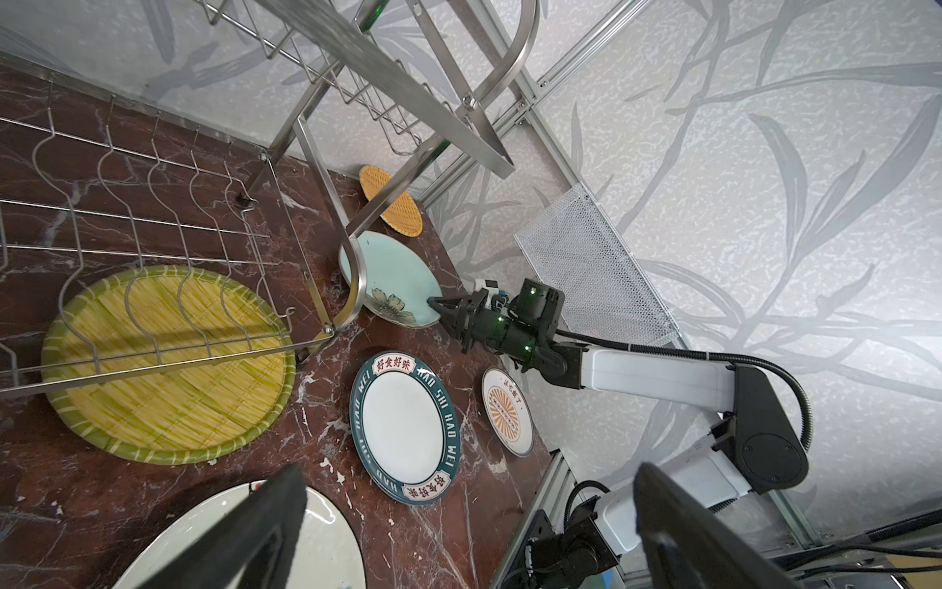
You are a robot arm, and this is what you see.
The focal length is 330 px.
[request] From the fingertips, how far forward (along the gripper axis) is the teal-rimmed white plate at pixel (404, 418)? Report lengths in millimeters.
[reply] 293 mm
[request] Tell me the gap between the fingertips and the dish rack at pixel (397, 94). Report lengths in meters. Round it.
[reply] 0.14 m
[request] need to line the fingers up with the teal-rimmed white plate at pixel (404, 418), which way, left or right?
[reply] left
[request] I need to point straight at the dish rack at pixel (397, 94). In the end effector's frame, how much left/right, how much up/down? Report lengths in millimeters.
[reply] 29 mm to the left; 95 mm up
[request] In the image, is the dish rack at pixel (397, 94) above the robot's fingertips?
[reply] yes
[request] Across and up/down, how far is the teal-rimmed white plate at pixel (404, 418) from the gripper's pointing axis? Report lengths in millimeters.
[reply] 90 mm to the left; 279 mm down
